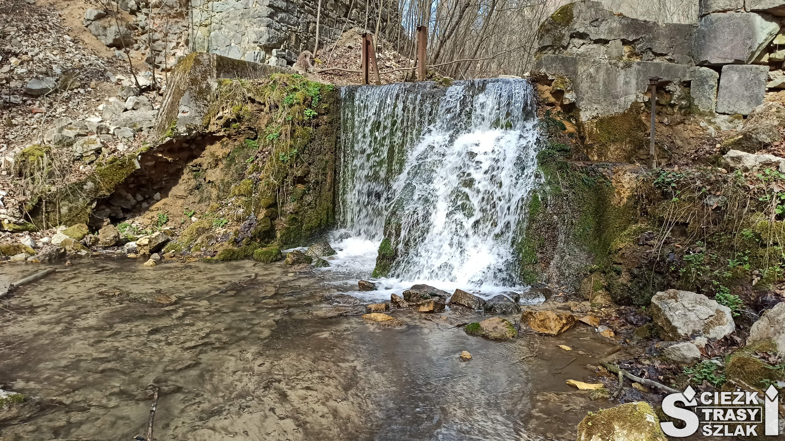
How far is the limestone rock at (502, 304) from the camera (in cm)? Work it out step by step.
Edges: (484, 309), (521, 309)
Real span ≈ 38.5 cm
Span in the image = 521 − 484 = 37 px
Focal length ≈ 440 px
Depth = focal length × real span ÷ span in the image = 440 × 38.5 ÷ 37 = 457.8 cm
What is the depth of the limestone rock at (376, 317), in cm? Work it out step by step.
Edges: (361, 316), (394, 318)
Real span ≈ 31.5 cm
Span in the image = √((394 − 361)² + (318 − 316)²) = 33 px
Depth = focal length × real span ÷ span in the image = 440 × 31.5 ÷ 33 = 420.0 cm
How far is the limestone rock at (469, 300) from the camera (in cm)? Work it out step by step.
Edges: (452, 295), (485, 304)
Real span ≈ 36.5 cm
Span in the image = √((485 − 452)² + (304 − 295)²) = 34 px
Depth = focal length × real span ÷ span in the image = 440 × 36.5 ÷ 34 = 472.4 cm
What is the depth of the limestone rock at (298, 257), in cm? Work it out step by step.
Edges: (284, 260), (312, 259)
Real span ≈ 40.2 cm
Span in the image = √((312 − 284)² + (260 − 259)²) = 28 px
Depth = focal length × real span ÷ span in the image = 440 × 40.2 ÷ 28 = 631.7 cm
